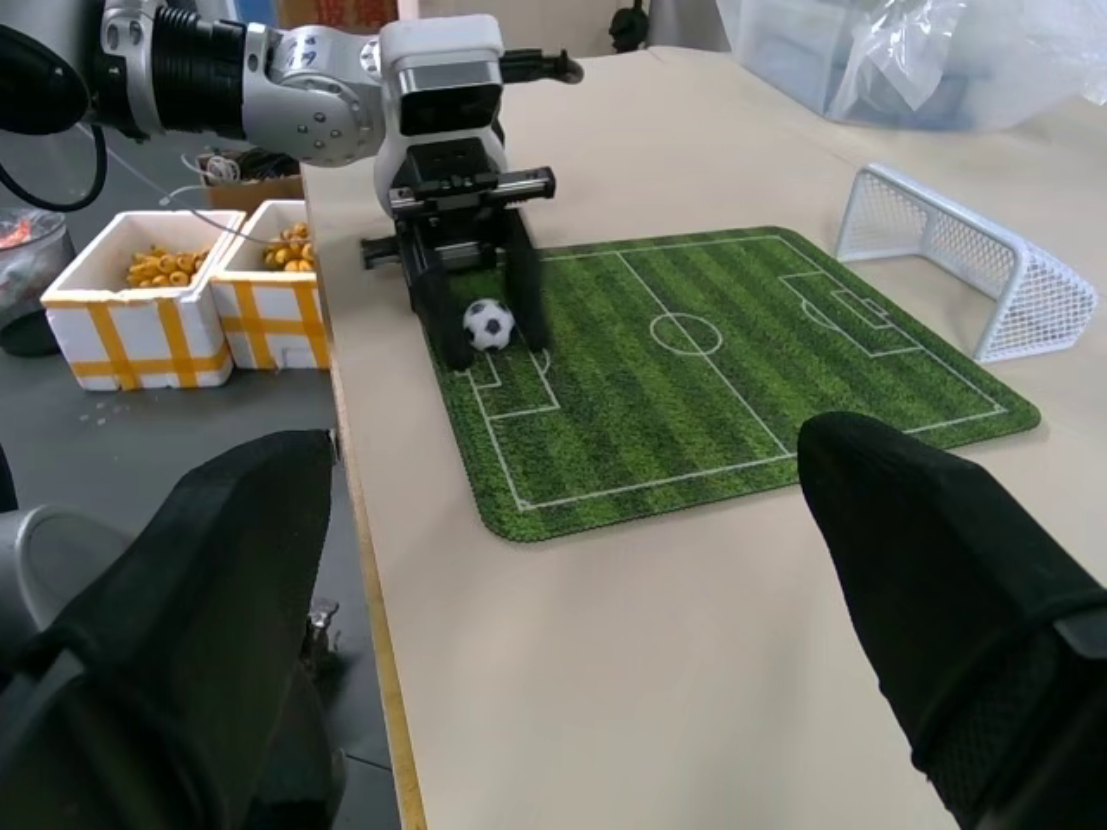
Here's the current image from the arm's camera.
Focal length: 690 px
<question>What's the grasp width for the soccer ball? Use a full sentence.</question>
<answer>The soccer ball is roughly 0.021 m across.</answer>
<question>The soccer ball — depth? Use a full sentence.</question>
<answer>Measured from the camera, the soccer ball is 0.298 m away.</answer>
